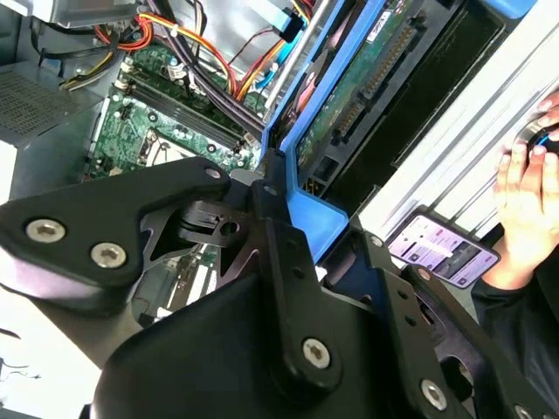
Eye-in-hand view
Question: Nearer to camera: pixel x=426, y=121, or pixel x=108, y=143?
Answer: It looks like pixel x=426, y=121 is nearer.

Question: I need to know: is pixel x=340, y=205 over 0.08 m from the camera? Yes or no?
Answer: Yes.

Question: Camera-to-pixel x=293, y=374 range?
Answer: About 0.059 m.

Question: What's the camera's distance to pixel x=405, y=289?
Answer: Its depth is about 0.099 m.

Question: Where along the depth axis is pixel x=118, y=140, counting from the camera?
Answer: The camera is 0.414 m from pixel x=118, y=140.

